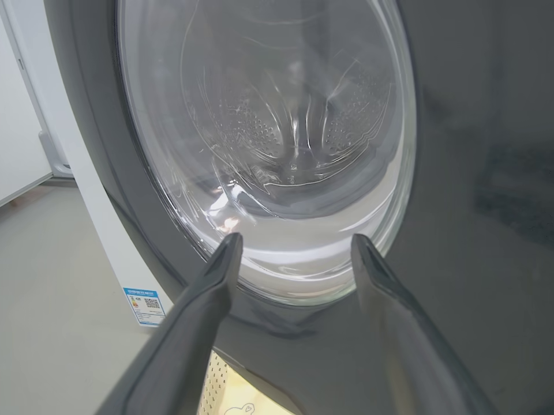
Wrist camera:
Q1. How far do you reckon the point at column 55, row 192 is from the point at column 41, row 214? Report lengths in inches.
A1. Around 6.5 in, point to point.

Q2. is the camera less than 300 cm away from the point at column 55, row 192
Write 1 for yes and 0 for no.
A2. 1

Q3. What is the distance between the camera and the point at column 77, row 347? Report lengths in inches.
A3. I'd estimate 22.6 in.

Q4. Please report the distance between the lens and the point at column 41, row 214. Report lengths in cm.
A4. I'd estimate 97.9 cm.

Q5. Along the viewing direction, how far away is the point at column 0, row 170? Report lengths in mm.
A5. Looks like 912 mm.

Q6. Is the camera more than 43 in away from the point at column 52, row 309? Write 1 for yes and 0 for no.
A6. 0

